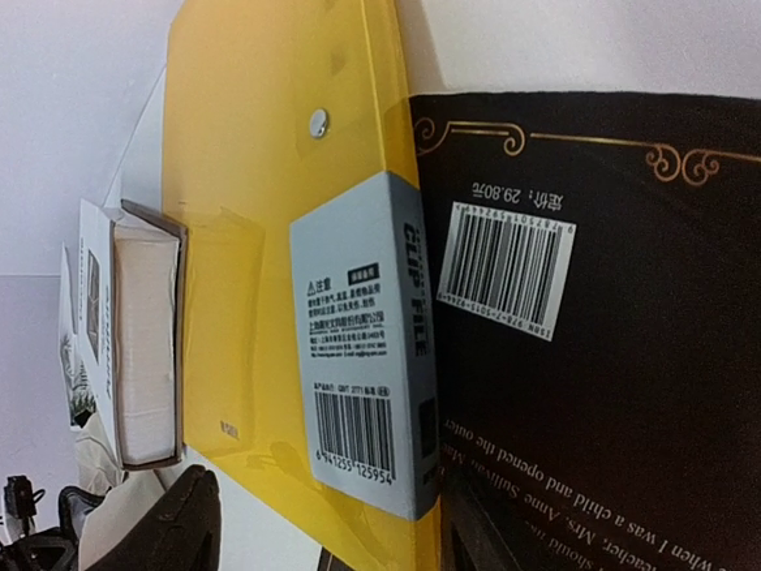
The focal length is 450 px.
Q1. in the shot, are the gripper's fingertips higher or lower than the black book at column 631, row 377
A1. The gripper's fingertips are lower in the shot.

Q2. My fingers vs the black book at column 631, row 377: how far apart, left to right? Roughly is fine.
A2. Relative to the jaws, the side-to-side position of the black book at column 631, row 377 is 2 inches right.

